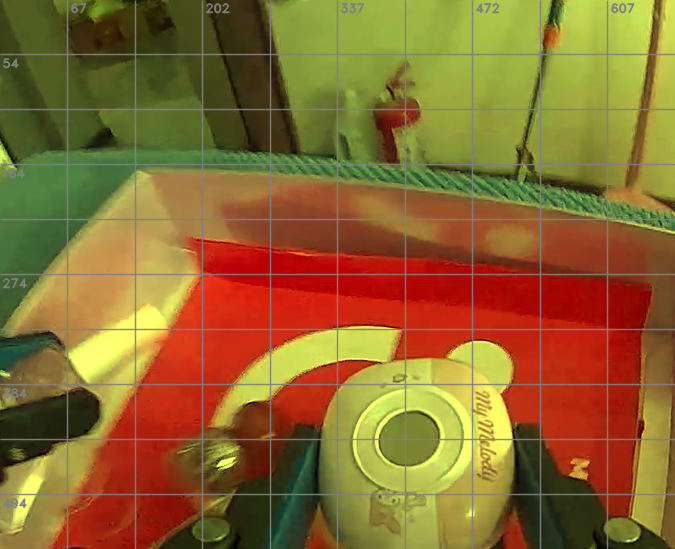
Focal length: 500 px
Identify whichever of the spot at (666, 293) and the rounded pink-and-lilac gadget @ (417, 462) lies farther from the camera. The spot at (666, 293).
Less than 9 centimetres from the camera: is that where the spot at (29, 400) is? No.
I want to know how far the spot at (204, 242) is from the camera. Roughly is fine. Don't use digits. Twenty-nine centimetres.
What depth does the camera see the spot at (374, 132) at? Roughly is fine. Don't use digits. One hundred thirty-six centimetres.
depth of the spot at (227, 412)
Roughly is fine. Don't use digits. Twenty-four centimetres.
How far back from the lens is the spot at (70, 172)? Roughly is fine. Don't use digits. Forty-eight centimetres.
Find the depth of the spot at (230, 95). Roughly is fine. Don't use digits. One hundred forty-eight centimetres.
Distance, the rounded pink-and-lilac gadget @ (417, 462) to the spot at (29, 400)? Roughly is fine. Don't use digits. Fifteen centimetres.
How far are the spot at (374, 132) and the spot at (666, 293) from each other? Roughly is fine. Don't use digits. One hundred twenty-four centimetres.
